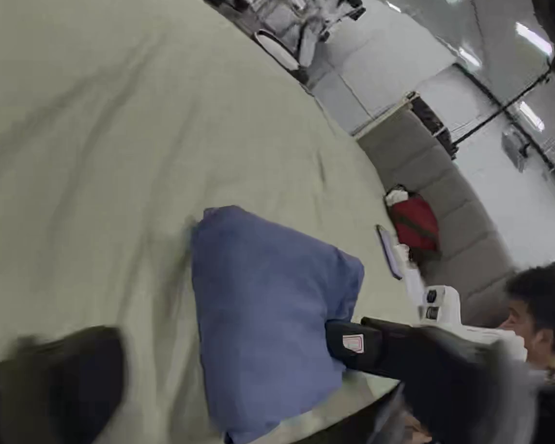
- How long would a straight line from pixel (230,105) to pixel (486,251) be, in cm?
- Roughly 98.8 cm in a straight line.
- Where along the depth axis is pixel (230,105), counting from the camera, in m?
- Roughly 0.399 m.
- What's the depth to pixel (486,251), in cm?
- Depth: 82.4 cm.
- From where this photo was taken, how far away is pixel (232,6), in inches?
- 139.8 in.
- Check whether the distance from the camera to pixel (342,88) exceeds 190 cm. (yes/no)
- Yes
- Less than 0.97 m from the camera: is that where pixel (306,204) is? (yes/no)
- Yes
